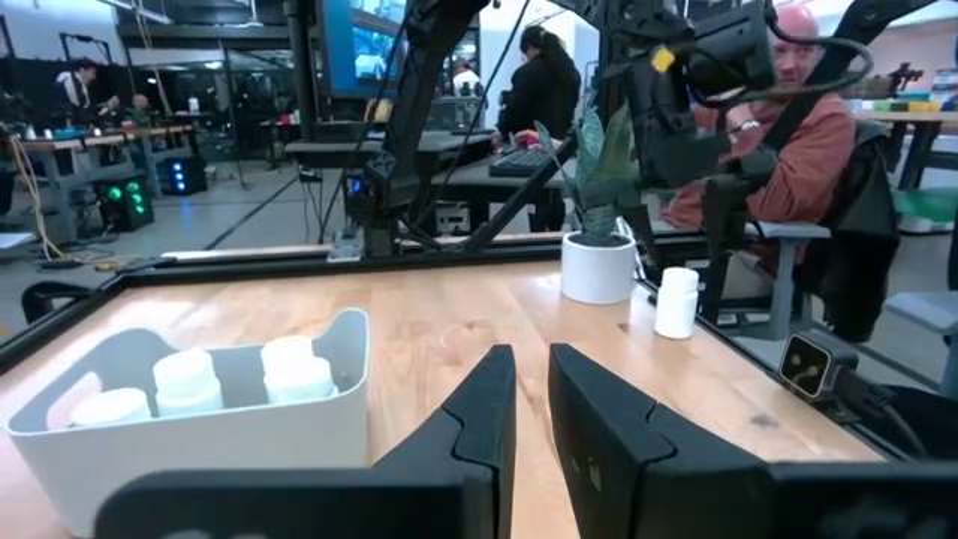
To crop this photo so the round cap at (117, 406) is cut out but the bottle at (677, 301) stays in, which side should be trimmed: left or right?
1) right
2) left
2
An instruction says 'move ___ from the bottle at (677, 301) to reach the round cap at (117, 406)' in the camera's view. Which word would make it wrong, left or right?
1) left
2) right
2
